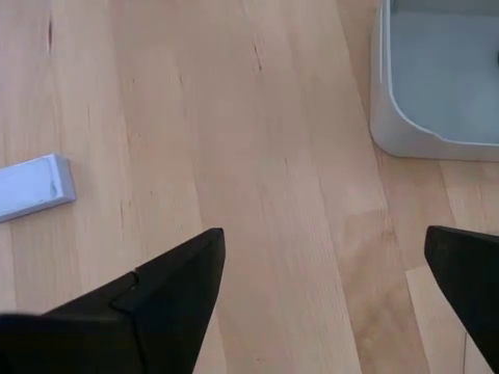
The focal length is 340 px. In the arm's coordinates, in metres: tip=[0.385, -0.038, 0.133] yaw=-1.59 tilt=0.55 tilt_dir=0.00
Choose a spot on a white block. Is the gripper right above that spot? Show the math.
White block: at (27, 187)
Spot straight below the gripper: (314, 249)
Offset right in the image ≈ -0.206 m
Offset up in the image ≈ 0.042 m
Image right, in the arm's axes = (cos(yaw), sin(yaw)) = (cos(-1.59), sin(-1.59)) = (-0.019, -1.000)
Image up, in the arm's axes = (-sin(yaw), cos(yaw)) = (1.000, -0.019)
Move = offset right × image right + offset up × image up = -0.206 × (-0.019, -1.000) + 0.042 × (1.000, -0.019) = (0.046, 0.205) m
Goal = tip + move = (0.385, -0.038) + (0.046, 0.205) = (0.431, 0.167) m
Distance to move = √(0.046² + 0.205²) = 0.210 m
Lined up (within 0.02 m)? 0.210 ≥ 0.02, so no
